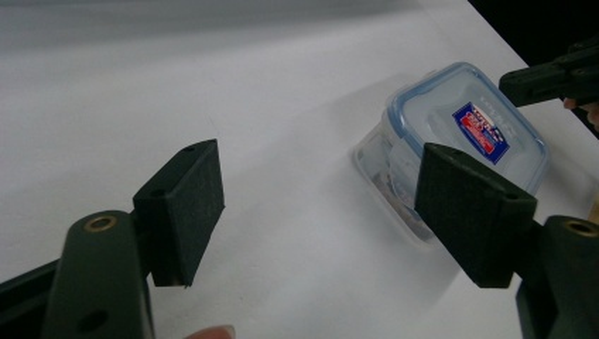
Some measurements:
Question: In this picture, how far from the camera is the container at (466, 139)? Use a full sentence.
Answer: The depth at the container at (466, 139) is 6.7 inches.

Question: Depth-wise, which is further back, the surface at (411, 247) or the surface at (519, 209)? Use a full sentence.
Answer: In this photo, of the surface at (411, 247) and the surface at (519, 209), the more distant one is the surface at (411, 247).

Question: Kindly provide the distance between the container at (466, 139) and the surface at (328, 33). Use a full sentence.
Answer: The segment joining the container at (466, 139) and the surface at (328, 33) has a length of 5.9 inches.

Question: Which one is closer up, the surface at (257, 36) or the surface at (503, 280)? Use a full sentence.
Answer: In this photo, of the surface at (257, 36) and the surface at (503, 280), the one closer to the camera is the surface at (503, 280).

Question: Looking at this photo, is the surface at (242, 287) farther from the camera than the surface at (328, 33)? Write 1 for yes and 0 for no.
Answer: 0

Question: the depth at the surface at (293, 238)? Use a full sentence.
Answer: Seen from the camera, the surface at (293, 238) lies at a depth of 6.1 inches.

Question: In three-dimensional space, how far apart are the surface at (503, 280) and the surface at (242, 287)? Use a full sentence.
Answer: The Euclidean distance from the surface at (503, 280) to the surface at (242, 287) measures 3.9 inches.

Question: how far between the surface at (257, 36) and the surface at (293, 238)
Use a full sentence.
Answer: A straight line from the surface at (257, 36) to the surface at (293, 238) would be 5.8 inches long.

